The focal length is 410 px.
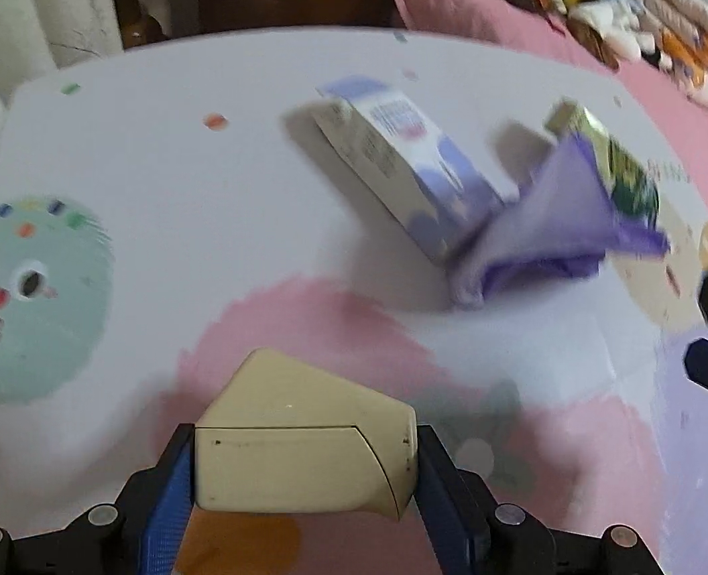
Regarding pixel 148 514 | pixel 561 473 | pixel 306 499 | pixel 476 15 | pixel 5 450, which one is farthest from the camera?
pixel 476 15

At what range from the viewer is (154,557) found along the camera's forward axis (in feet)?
0.213

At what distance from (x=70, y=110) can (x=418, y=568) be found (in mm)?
390

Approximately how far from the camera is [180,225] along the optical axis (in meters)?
0.226

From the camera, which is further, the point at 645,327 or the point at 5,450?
the point at 645,327

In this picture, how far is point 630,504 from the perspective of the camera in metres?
0.204

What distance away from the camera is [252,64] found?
30.4 centimetres

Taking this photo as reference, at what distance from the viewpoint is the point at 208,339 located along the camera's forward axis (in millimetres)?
200

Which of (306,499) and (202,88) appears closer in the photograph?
(306,499)

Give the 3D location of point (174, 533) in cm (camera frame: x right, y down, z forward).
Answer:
(-4.2, 6.0, 8.0)

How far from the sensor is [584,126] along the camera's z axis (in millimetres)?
277

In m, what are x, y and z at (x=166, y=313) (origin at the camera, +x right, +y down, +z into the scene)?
(-0.098, 0.013, 0.200)

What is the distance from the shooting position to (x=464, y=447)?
203mm

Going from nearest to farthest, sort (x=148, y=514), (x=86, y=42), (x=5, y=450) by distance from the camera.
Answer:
1. (x=148, y=514)
2. (x=5, y=450)
3. (x=86, y=42)

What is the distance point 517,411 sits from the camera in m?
0.219

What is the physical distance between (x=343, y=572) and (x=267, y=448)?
108 mm

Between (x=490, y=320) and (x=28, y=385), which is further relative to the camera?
(x=490, y=320)

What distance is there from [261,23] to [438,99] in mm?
969

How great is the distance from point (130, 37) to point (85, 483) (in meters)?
1.262

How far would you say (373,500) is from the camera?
0.101m

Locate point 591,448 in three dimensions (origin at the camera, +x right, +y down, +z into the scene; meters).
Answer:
(0.156, 0.096, 0.217)

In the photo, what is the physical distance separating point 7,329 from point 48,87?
9.06 inches

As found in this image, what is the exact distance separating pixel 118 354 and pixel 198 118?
0.584ft
